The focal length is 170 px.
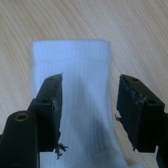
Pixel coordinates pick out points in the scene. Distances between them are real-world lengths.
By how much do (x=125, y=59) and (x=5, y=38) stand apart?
0.123 m

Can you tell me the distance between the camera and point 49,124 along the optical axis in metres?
0.075

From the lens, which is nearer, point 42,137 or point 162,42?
point 42,137

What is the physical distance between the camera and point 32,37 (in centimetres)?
17.3

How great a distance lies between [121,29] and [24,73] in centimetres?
10.8

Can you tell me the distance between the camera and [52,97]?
7.8cm

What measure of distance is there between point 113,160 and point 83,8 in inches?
5.96

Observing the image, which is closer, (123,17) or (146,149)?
(146,149)

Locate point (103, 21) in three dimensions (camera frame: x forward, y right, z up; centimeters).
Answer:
(18.2, 2.0, 6.5)

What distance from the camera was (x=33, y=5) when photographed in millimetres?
182

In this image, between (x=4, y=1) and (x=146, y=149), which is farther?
(x=4, y=1)

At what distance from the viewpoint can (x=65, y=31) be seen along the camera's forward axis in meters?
0.177

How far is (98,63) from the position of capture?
167mm

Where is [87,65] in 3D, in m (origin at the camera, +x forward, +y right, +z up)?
(0.166, 0.003, 0.018)

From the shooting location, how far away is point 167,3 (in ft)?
0.630

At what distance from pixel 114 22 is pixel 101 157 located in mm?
131

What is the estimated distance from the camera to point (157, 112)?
74 millimetres
